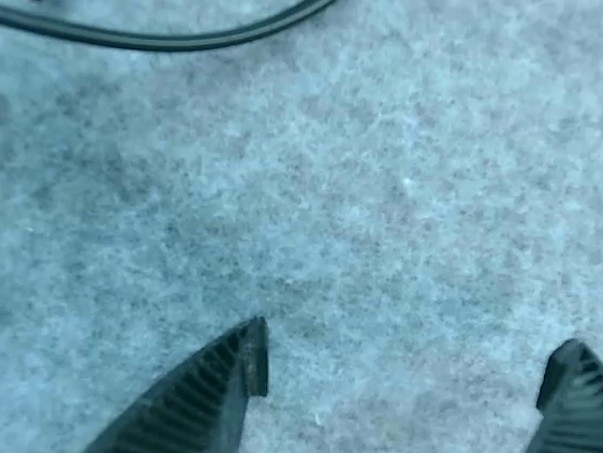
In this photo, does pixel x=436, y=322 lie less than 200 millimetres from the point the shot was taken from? Yep.
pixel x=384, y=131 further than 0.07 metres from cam Yep.
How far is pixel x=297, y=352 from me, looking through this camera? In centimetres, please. 11.8 centimetres.
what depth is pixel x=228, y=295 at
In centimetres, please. 11.6 centimetres.
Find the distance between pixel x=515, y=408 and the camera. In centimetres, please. 12.5 centimetres.
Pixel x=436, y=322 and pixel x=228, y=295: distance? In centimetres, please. 5.3 centimetres.
